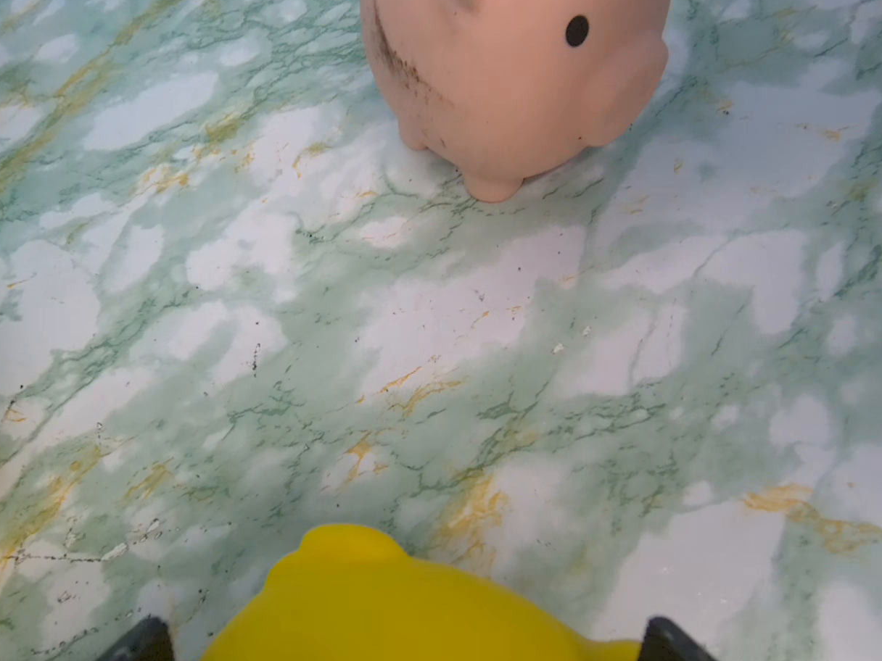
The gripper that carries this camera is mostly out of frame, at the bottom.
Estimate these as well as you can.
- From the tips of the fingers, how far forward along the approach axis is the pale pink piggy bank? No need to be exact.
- Roughly 115 millimetres
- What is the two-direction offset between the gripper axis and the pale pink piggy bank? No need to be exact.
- Right: 37 millimetres, up: 102 millimetres
